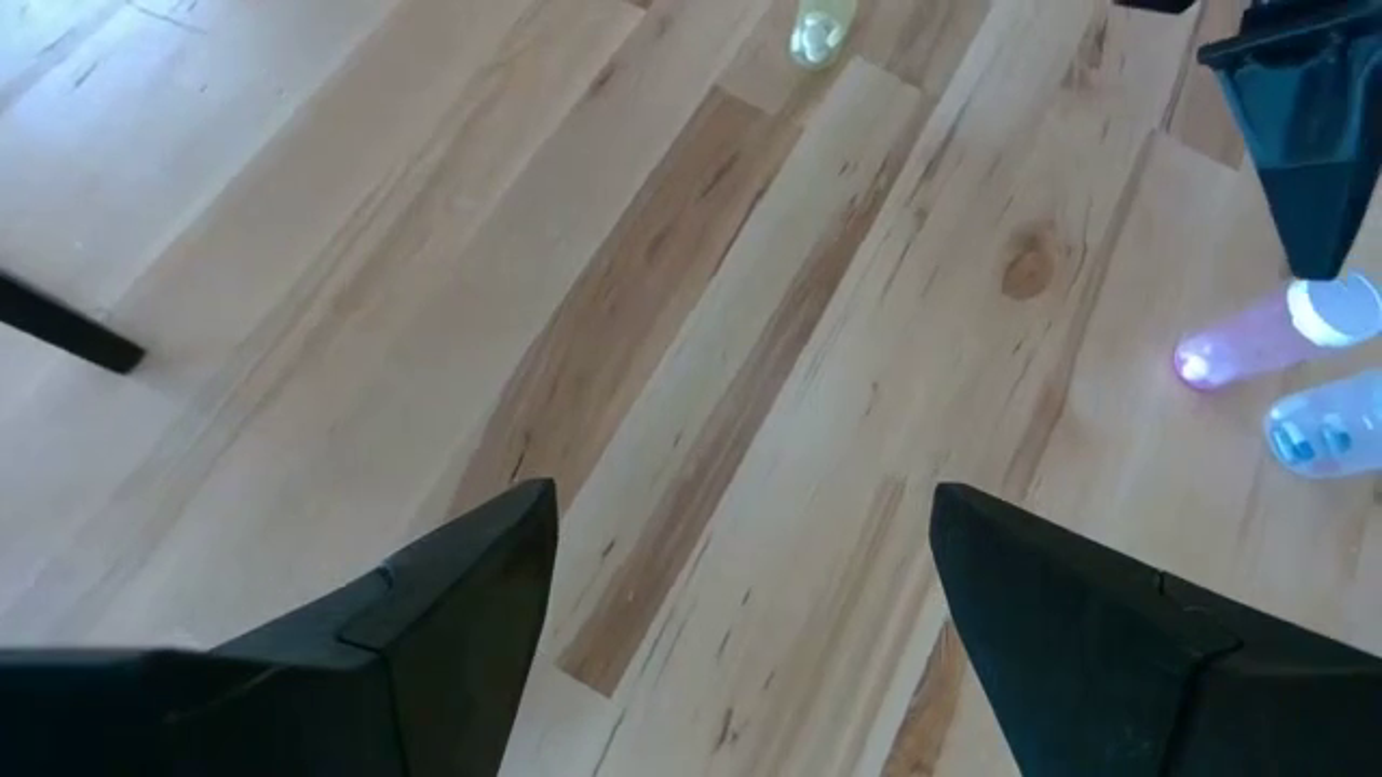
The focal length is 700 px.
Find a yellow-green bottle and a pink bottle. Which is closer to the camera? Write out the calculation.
Yellow-green bottle: at (804, 46), depth ≈ 30.2 cm
Pink bottle: at (1311, 320), depth ≈ 22.2 cm
Comparison: 22.2 < 30.2
Closer: pink bottle
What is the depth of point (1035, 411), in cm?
26.9
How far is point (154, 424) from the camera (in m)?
0.24
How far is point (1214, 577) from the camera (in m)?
0.26
